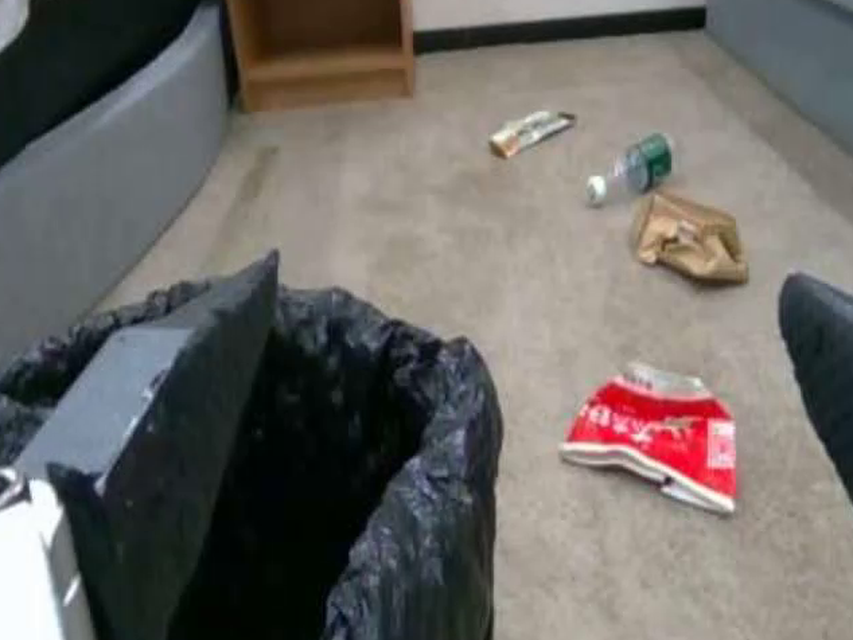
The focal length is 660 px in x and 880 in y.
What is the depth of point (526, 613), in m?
0.541
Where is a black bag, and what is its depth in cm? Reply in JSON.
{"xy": [341, 491], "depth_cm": 38.4}
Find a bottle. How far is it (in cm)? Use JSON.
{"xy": [641, 168], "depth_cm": 108.1}
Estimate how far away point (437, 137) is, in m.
1.341
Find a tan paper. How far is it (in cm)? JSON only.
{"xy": [686, 235], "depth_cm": 90.3}
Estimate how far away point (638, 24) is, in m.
1.848
